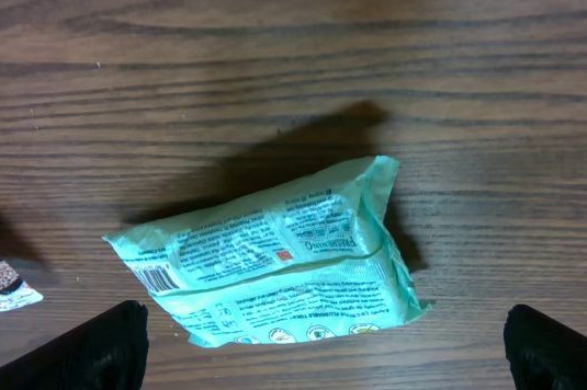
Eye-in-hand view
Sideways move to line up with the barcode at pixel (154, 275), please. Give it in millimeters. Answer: left by 72 mm
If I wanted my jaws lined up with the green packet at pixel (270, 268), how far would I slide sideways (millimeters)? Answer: left by 25 mm
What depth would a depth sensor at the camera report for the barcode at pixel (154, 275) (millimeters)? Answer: 141 mm
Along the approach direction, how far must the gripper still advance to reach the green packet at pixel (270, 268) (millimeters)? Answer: 39 mm
